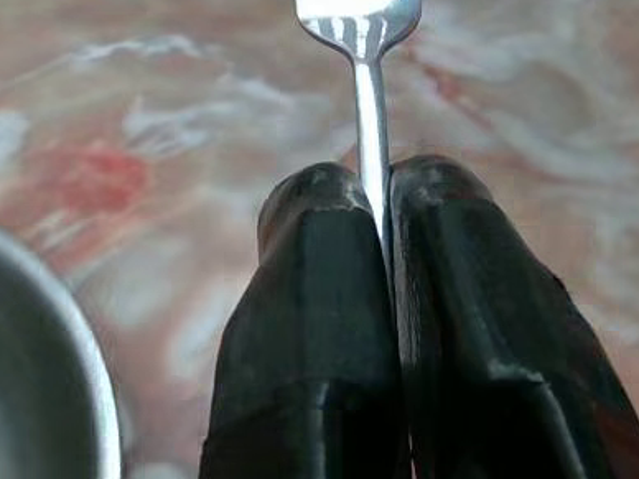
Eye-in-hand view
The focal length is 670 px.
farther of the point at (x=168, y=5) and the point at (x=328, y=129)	The point at (x=168, y=5)
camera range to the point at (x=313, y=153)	26.6 cm
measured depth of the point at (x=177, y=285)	20.9 cm
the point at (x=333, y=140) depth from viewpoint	27.4 cm
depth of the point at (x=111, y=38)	31.7 cm
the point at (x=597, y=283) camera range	23.5 cm
